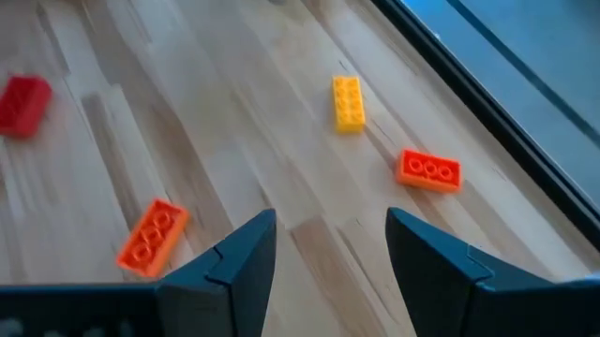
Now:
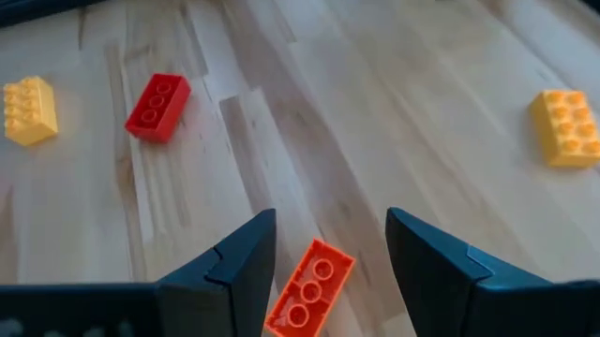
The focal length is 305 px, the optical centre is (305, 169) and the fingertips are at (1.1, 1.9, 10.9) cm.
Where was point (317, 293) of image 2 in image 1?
[157, 236]
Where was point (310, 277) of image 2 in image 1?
[153, 226]
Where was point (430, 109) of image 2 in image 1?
[259, 96]
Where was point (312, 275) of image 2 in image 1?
[154, 224]
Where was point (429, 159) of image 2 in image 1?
[255, 135]
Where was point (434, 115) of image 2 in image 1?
[261, 101]
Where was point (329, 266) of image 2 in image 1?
[166, 217]
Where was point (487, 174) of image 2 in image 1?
[293, 141]
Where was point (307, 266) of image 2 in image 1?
[152, 218]
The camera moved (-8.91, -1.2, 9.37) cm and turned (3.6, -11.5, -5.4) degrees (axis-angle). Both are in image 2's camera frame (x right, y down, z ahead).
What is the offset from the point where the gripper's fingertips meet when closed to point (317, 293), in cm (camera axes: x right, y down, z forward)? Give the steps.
Same point in image 1: (157, 236)
Lens distortion: small
Without the rotation = (157, 236) rotated by (-3.6, 11.5, 5.4) degrees = (219, 240)
Shift in x = 219 - 317 = -98 px
Pixels from centre = 219 - 305 = -86 px
Depth = (focal length * move right - pixels from centre * move ahead) / shift = (305 * (-8.91) - (-86) * 9.37) / (-98) = (-2717.55 - (-805.82)) / (-98) = -1911.73 / (-98) = 19.5 cm
Right of the camera = (x - centre x) * depth / focal length = (317 - 305) * 19.5 / 305 = 0.8 cm
Down from the camera = (y - centre y) * depth / focal length = (293 - 169) * 19.5 / 305 = 7.9 cm
Offset = (right, down, depth) - fingertips = (0.8, 7.9, 19.5) - (1.1, 1.9, 10.9) = (-0.3, 6.0, 8.6) cm
Between the fingers? no
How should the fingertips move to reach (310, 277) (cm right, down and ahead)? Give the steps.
Same point in image 1: (153, 226)
Lens distortion: small
Without the rotation = (153, 226) rotated by (-3.6, 11.5, 5.4) degrees = (217, 230)
Shift in x = 217 - 310 = -93 px
Pixels from centre = 217 - 305 = -88 px
Depth = (focal length * move right - pixels from centre * move ahead) / shift = (305 * (-8.91) - (-88) * 9.37) / (-93) = (-2717.55 - (-824.56)) / (-93) = -1892.99 / (-93) = 20.4 cm
Right of the camera = (x - centre x) * depth / focal length = (310 - 305) * 20.4 / 305 = 0.3 cm
Down from the camera = (y - centre y) * depth / focal length = (277 - 169) * 20.4 / 305 = 7.2 cm
Offset = (right, down, depth) - fingertips = (0.3, 7.2, 20.4) - (1.1, 1.9, 10.9) = (-0.8, 5.3, 9.5) cm
Between the fingers? no
